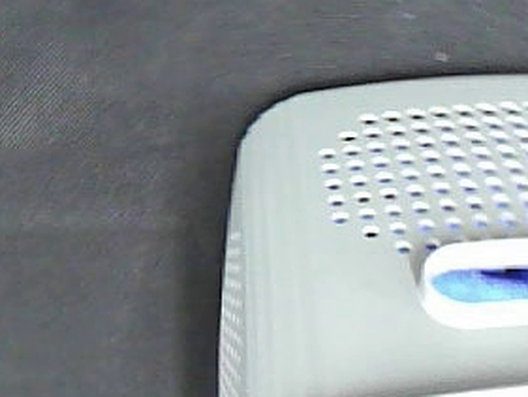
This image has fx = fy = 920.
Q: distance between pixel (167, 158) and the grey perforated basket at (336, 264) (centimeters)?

14.5 centimetres

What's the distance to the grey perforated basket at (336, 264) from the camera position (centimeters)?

33.2 centimetres

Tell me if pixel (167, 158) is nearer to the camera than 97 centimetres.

yep

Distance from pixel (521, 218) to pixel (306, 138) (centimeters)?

9.8 centimetres

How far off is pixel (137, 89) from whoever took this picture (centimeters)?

42.2 centimetres

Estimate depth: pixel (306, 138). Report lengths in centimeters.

39.5 centimetres

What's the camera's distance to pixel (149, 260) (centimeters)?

49.5 centimetres

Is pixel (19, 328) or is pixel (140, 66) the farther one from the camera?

pixel (19, 328)

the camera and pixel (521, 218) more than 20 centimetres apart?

yep

